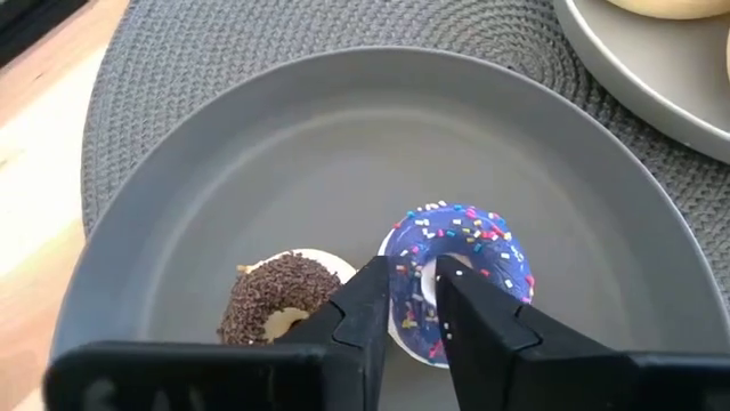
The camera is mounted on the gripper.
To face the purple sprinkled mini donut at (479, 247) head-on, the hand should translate 2 cm to the right and 1 cm up.
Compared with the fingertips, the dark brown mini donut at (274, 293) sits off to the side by 4 cm to the left.
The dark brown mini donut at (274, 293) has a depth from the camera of 11 cm.
